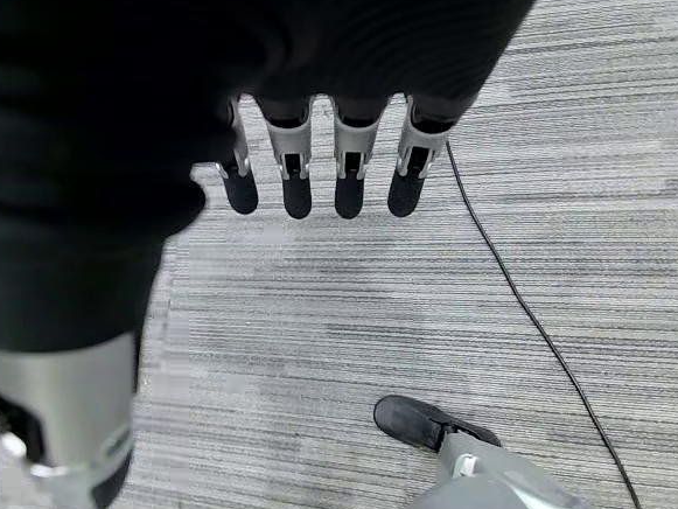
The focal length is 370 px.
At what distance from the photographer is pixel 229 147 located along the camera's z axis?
0.326 ft

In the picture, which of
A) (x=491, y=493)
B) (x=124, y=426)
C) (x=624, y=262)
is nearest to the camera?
(x=124, y=426)

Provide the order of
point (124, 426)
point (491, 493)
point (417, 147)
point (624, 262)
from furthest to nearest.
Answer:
point (624, 262) → point (491, 493) → point (417, 147) → point (124, 426)

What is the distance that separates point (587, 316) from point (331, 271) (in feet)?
1.269

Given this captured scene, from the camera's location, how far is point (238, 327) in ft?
2.050

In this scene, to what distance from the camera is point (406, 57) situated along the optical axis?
8.4 centimetres

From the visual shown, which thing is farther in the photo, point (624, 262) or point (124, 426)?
point (624, 262)

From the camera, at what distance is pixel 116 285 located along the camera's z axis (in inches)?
3.41

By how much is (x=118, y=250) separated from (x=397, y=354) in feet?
1.780

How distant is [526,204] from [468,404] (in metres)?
0.324

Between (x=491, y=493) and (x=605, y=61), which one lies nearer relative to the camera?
(x=491, y=493)

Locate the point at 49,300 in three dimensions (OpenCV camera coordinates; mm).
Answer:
(-55, 9, 67)

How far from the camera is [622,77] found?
2.084 ft

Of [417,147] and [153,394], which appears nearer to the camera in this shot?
[417,147]

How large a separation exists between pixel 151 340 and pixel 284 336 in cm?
25.2

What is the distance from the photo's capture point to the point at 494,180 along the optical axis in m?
0.627

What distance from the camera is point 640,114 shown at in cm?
61.4

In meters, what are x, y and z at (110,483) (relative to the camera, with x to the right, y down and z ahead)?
(-0.077, 0.077, 0.116)

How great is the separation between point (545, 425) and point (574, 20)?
0.671 meters

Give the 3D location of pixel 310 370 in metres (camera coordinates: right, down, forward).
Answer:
(-0.046, 0.190, 0.587)

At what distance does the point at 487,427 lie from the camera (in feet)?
1.743

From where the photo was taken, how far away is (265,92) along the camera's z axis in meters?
0.087
